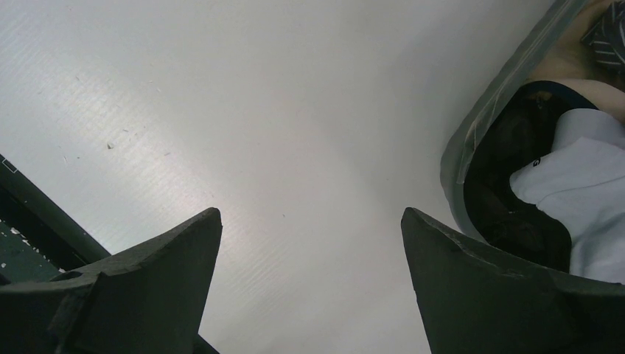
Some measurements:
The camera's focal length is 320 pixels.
What forward advance puts the fingertips level with the striped cloth near (604,37)? 5.4 inches
how far sideways is the striped cloth near (604,37) from the tool tip 8.2 inches right
How far forward must the end effector still travel before its fingertips draw level with the white cloth near (571,182)? 1.5 inches
How far to the left or right of where the gripper is pointing is the white cloth near (571,182)? 6.3 inches right
